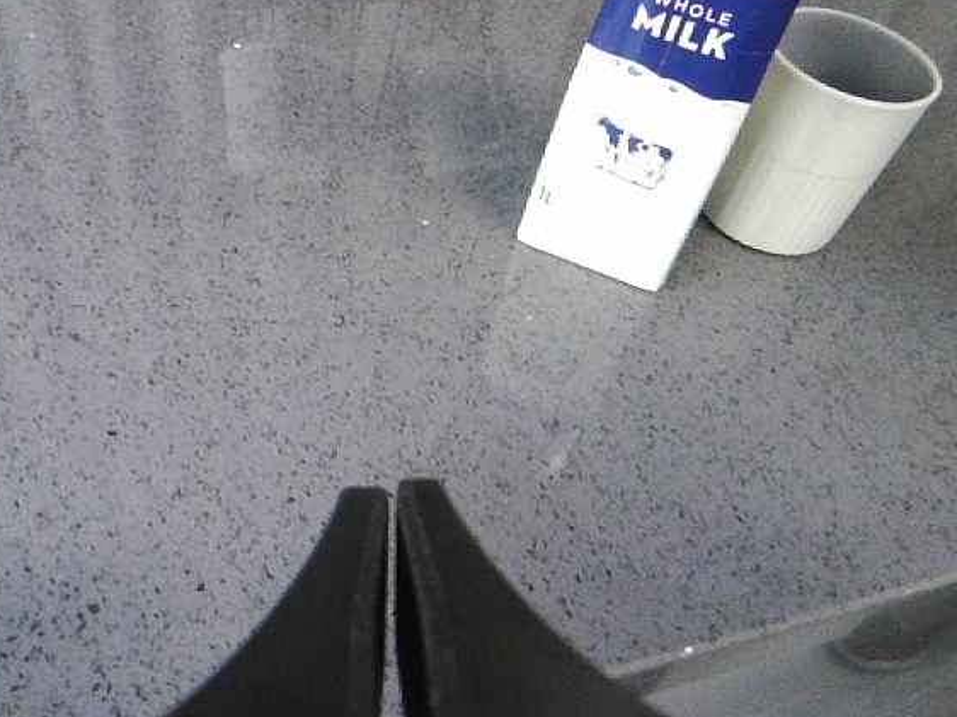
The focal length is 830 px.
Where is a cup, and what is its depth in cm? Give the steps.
Position in the image: (826, 128)
Endpoints: (772, 253), (880, 26)
Apparent size = √((880 − 772)² + (253 − 26)²) = 251 px
True size ≈ 12.1 cm
Distance = focal length × true size ÷ apparent size = 830 × 12.1 ÷ 251 = 40.0 cm
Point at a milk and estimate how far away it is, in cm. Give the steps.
Position in the image: (664, 123)
Endpoints: (580, 56), (737, 129)
Apparent size = √((737 − 580)² + (129 − 56)²) = 173 px
True size ≈ 7.1 cm
Distance = focal length × true size ÷ apparent size = 830 × 7.1 ÷ 173 = 34.1 cm
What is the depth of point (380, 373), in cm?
35.7
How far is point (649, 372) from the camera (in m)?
0.374
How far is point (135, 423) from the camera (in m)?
0.324
